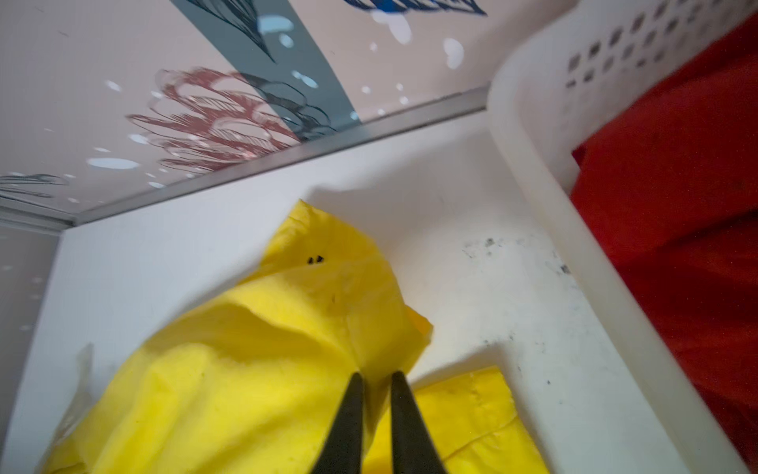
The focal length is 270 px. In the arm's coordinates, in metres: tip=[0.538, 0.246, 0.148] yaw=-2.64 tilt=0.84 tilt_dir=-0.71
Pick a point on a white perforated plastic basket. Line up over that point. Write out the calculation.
White perforated plastic basket: pixel (588, 64)
Going straight down, the gripper lands at: (435, 350)
Gap right in the image: about 0.104 m
Gap up in the image: about 0.142 m
Image right, in the arm's axes = (cos(yaw), sin(yaw)) = (cos(-2.64), sin(-2.64)) = (-0.877, -0.481)
Image up, in the arm's axes = (-sin(yaw), cos(yaw)) = (0.481, -0.877)
Move = gap right * image right + gap up * image up = 0.104 * (-0.877, -0.481) + 0.142 * (0.481, -0.877) = (-0.023, -0.175) m
Target = tip + move = (0.538, 0.246) + (-0.023, -0.175) = (0.515, 0.071) m
Distance to move = sqrt((-0.023)^2 + (-0.175)^2) = 0.177 m
Lined up before moving (within 0.02 m)? 0.177 >= 0.02, so no
